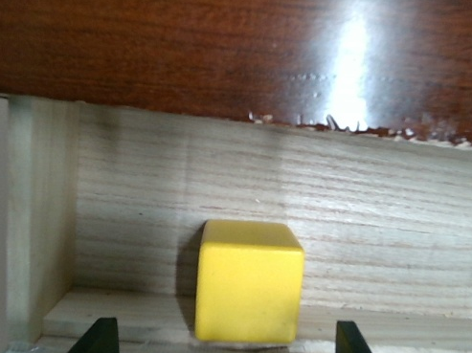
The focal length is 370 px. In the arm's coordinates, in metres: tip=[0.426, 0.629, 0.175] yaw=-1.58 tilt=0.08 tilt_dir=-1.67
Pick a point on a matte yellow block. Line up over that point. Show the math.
Matte yellow block: pixel (251, 260)
Spot straight below the gripper: (230, 319)
Gap right in the image ≈ 0.010 m
Gap up in the image ≈ 0.028 m
Image right, in the arm's axes = (cos(yaw), sin(yaw)) = (cos(-1.58), sin(-1.58)) = (-0.009, -1.000)
Image up, in the arm's axes = (-sin(yaw), cos(yaw)) = (1.000, -0.009)
Move = gap right × image right + gap up × image up = 0.010 × (-0.009, -1.000) + 0.028 × (1.000, -0.009) = (0.028, -0.010) m
New position = tip + move = (0.426, 0.629) + (0.028, -0.010) = (0.454, 0.619) m
Length of the move = √(0.028² + (-0.010)²) = 0.030 m
Already lined up (within 0.02 m)? 0.030 ≥ 0.02, so no
